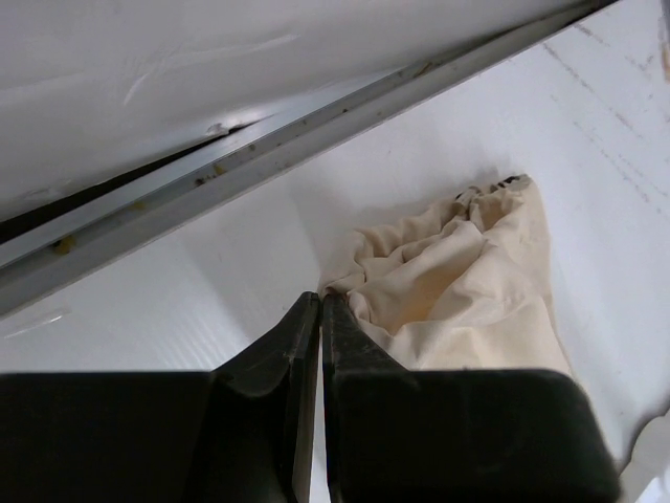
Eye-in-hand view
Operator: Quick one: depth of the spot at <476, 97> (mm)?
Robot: 252
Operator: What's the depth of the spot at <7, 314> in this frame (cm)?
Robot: 17.3
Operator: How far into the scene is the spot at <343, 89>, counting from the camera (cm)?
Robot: 26.7
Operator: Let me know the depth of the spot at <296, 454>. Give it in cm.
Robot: 7.9
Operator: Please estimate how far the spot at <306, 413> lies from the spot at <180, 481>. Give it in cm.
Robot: 7.3
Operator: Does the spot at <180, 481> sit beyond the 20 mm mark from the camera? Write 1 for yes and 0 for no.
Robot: 1
